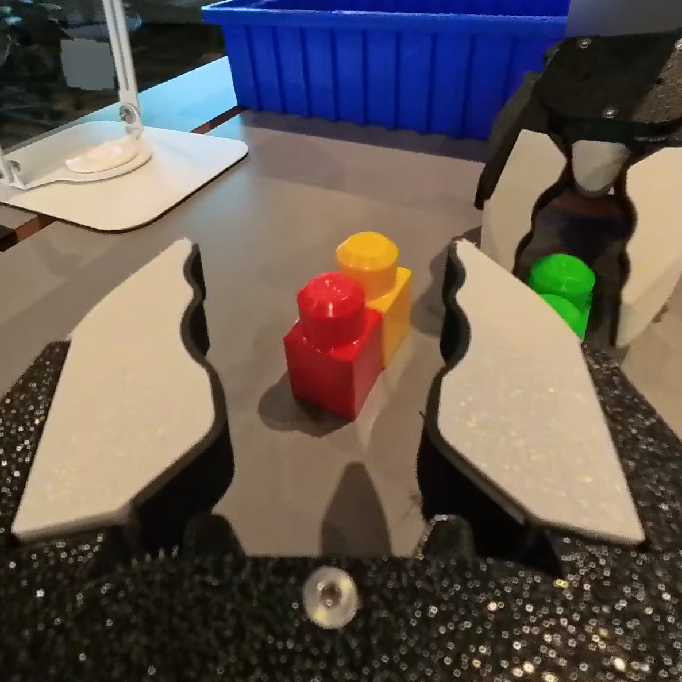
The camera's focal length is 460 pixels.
Q: Please determine how far apart pixel <598, 297> and pixel <346, 228> are. I need it in inches. Answer in a sentence.
A: I'd say 6.1 in.
Q: Tell me: pixel <346, 228> or pixel <357, 173>, which is nearer the camera? Answer in a sentence.
A: It's pixel <346, 228>.
Q: What depth would a depth sensor at the camera report for pixel <156, 547> (inches)? Answer in a sentence.
A: That's 2.8 in.
Q: Say which is nearer to the lens: pixel <598, 297> or pixel <129, 449>. Tell me briefly.
A: Pixel <129, 449>, I think.
Q: I need to know which is nearer the camera, pixel <414, 110> or pixel <228, 253>. Answer in a sentence.
A: That's pixel <228, 253>.
